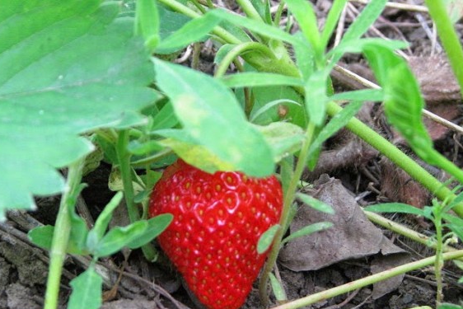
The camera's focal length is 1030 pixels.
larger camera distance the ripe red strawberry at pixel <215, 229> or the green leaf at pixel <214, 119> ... the ripe red strawberry
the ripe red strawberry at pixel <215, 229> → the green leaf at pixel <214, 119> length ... 4.5cm
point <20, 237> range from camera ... 27.4cm
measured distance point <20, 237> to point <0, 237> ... 0.5cm
